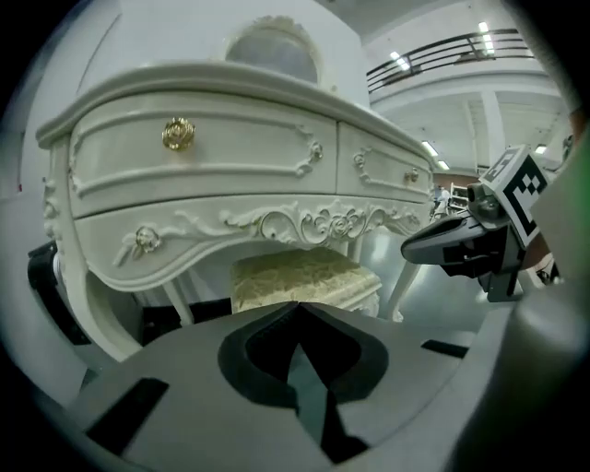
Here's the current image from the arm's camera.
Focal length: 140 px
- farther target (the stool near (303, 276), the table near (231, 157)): stool
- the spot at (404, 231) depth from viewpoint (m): 0.303
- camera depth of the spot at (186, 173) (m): 0.110
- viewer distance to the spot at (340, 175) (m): 0.202
